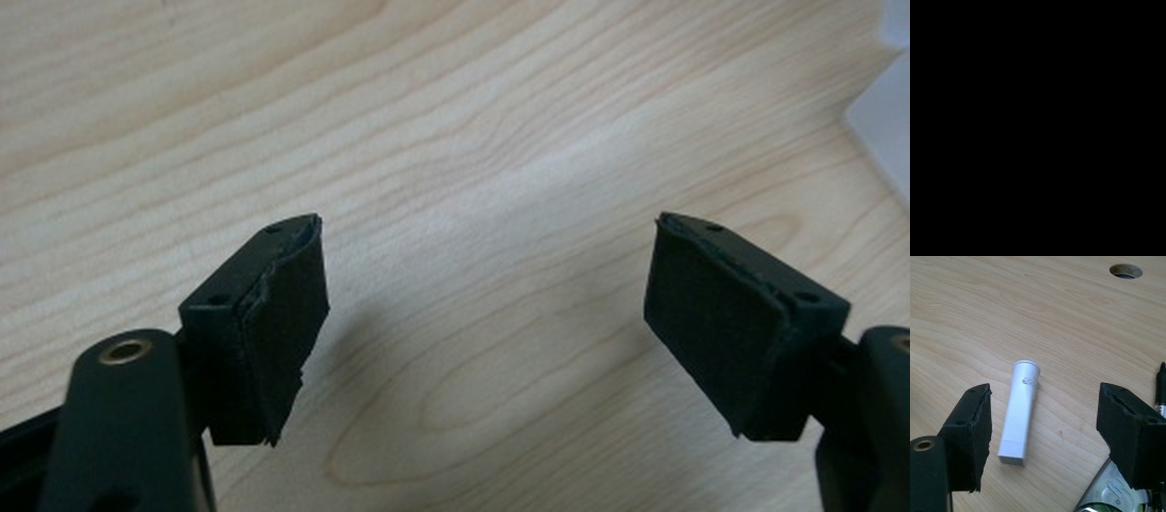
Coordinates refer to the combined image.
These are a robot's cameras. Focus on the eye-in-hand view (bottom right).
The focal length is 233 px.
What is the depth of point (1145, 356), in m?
0.246
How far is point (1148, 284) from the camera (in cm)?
33.4
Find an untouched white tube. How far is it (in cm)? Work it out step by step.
Location: (1020, 413)
Edges: (1006, 410), (1030, 414)
Size in pixels = √((1030 − 1006)² + (414 − 410)²) = 24 px
Physical size ≈ 1.9 cm
Distance from the camera = focal length × physical size / size in pixels = 233 × 1.9 / 24 = 18.4 cm
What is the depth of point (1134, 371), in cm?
23.3
